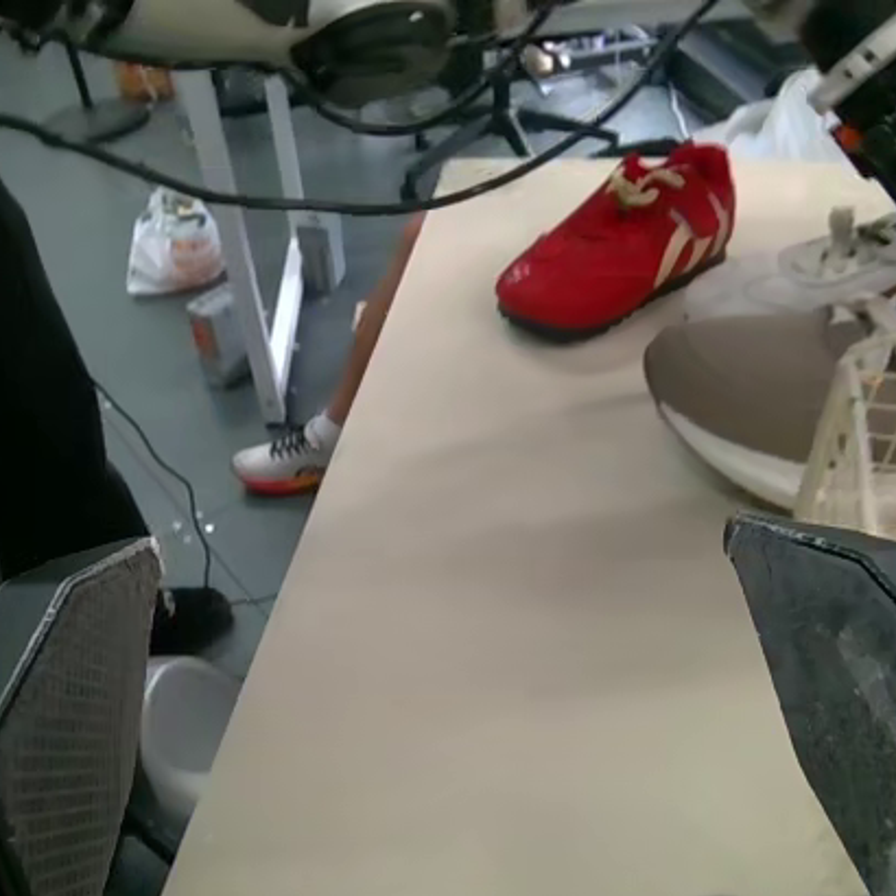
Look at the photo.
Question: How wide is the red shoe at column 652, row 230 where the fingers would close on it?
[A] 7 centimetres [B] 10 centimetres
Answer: A

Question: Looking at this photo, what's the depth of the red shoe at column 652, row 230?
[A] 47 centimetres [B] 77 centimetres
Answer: A

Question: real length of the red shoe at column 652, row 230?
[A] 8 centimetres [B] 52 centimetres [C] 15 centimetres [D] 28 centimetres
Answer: C

